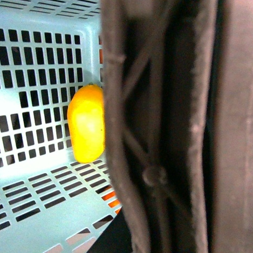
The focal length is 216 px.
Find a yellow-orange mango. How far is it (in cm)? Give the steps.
Location: (87, 130)
Edge pixels: (84, 86), (88, 163)
Size in the image = sqrt((88 - 84)**2 + (163 - 86)**2) = 77 px
Actual size ~ 11.1 cm
Distance from the camera = focal length * actual size / size in the image = 216 * 11.1 / 77 = 31.1 cm
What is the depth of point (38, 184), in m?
0.28
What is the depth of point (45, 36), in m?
0.27
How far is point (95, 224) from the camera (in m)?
0.23
